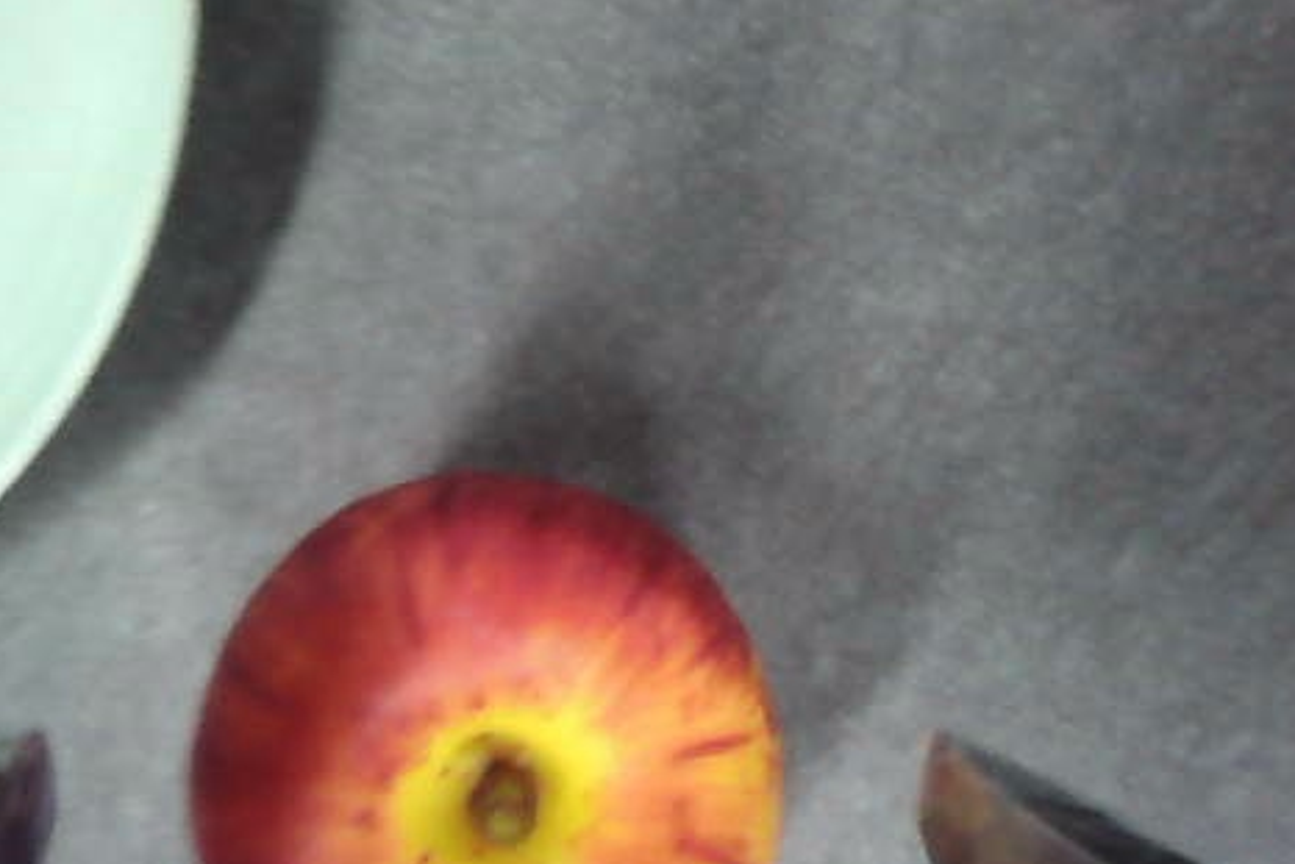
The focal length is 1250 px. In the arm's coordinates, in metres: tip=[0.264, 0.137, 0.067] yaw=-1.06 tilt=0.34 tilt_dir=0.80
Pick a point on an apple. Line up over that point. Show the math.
Apple: at (487, 784)
Going straight down, the gripper lands at: (493, 765)
Offset right in the image ≈ -0.001 m
Offset up in the image ≈ -0.003 m
Image right, in the arm's axes = (cos(yaw), sin(yaw)) = (cos(-1.06), sin(-1.06)) = (0.489, -0.872)
Image up, in the arm's axes = (-sin(yaw), cos(yaw)) = (0.872, 0.489)
Move = offset right × image right + offset up × image up = -0.001 × (0.489, -0.872) + (-0.003) × (0.872, 0.489) = (-0.003, -0.001) m
Target = tip + move = (0.264, 0.137) + (-0.003, -0.001) = (0.261, 0.136) m
Distance to move = √((-0.003)² + (-0.001)²) = 0.003 m
Already lined up (within 0.02 m)? 0.003 < 0.02, so yes
